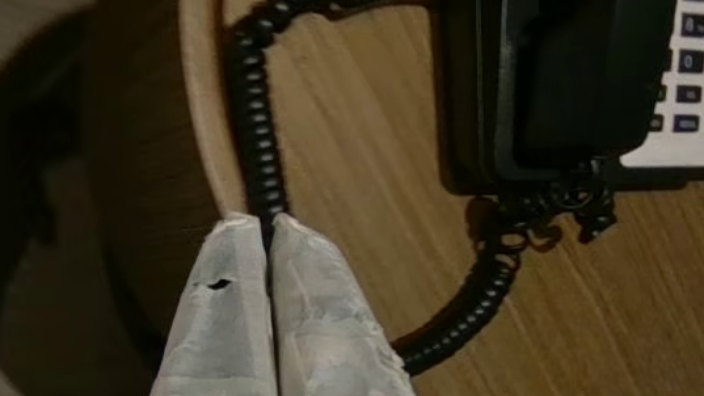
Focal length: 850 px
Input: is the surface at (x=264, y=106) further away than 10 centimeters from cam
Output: Yep.
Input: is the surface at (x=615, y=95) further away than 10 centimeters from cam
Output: Yep.
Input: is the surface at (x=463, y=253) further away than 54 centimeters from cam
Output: Nope.
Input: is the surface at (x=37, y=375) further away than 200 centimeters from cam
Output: Nope.
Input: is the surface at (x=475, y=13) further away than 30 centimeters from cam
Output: Yep.
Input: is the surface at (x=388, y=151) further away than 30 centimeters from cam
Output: Yep.
